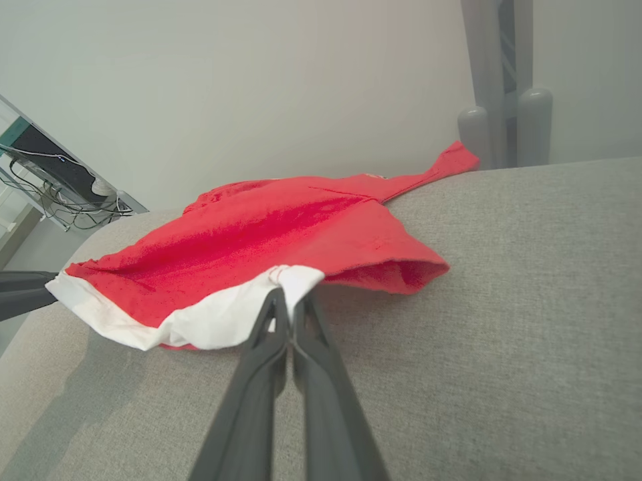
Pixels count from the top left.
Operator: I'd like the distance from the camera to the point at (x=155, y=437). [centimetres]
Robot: Approximately 22.6 cm.
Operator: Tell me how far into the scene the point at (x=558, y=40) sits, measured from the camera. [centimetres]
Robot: The point at (x=558, y=40) sits about 41.1 cm away.
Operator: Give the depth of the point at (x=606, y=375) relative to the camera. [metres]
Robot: Roughly 0.148 m from the viewpoint.
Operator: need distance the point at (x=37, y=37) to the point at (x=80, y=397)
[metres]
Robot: About 0.674 m, straight-line.
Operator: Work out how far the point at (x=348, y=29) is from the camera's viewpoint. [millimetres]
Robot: Roughly 448 mm.
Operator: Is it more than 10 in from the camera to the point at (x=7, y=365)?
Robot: Yes
